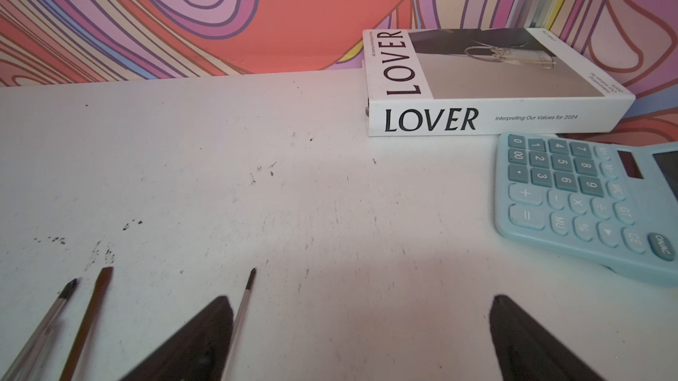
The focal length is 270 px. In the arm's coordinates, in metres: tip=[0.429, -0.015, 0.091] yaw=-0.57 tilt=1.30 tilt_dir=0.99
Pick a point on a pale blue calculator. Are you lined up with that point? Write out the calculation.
Pale blue calculator: at (647, 209)
Where the gripper would land if lowered straight down: (364, 370)
Offset right in the image ≈ 0.204 m
Offset up in the image ≈ 0.086 m
Image right, in the arm's axes = (cos(yaw), sin(yaw)) = (cos(-0.57), sin(-0.57)) = (0.842, -0.540)
Image up, in the arm's axes = (-sin(yaw), cos(yaw)) = (0.540, 0.842)
Move = offset right * image right + offset up * image up = 0.204 * (0.842, -0.540) + 0.086 * (0.540, 0.842) = (0.218, -0.038) m
New position = tip + move = (0.429, -0.015) + (0.218, -0.038) = (0.647, -0.053) m
Length of the move = sqrt(0.218^2 + (-0.038)^2) = 0.221 m
Lined up (within 0.02 m)? 0.221 >= 0.02, so no
